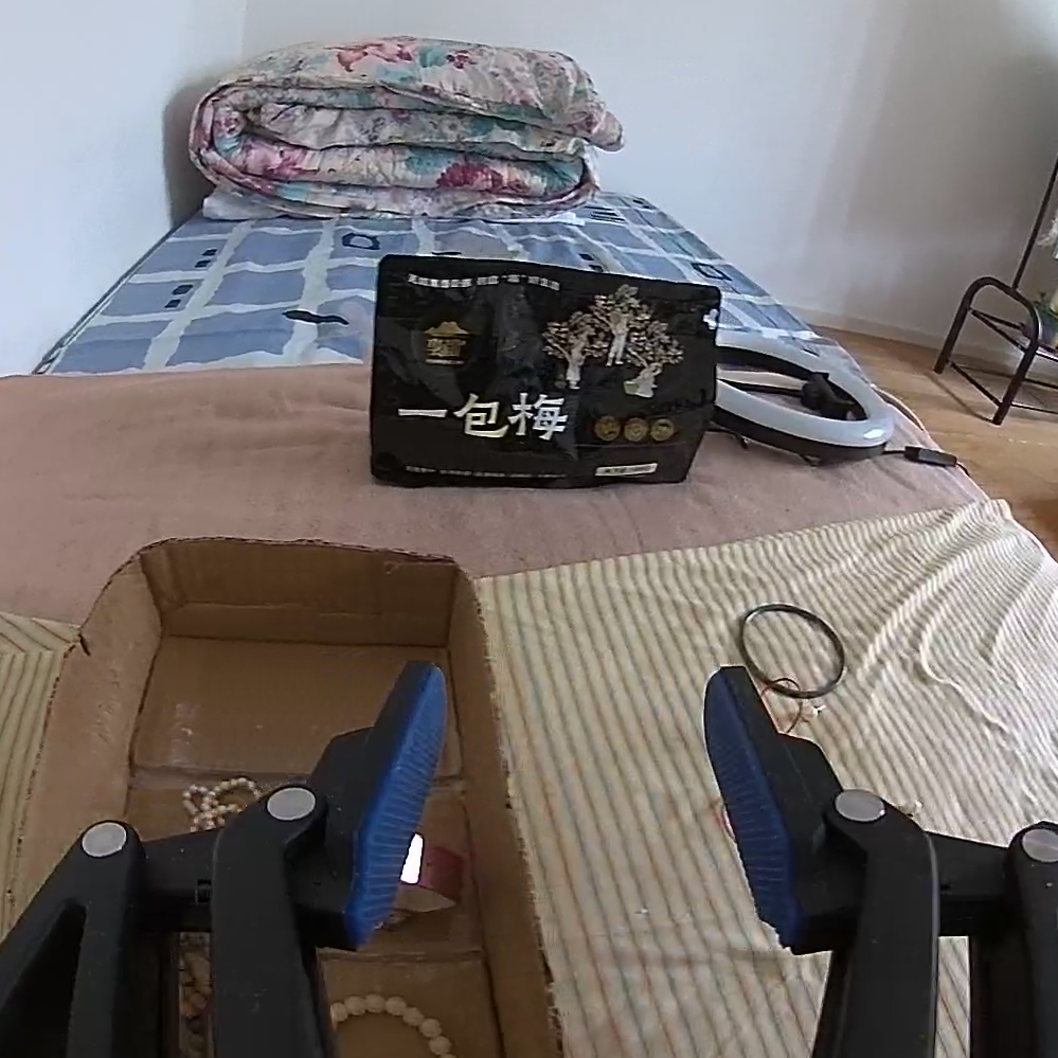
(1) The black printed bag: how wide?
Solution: 14.8 cm
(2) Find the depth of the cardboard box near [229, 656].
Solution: 28.9 cm
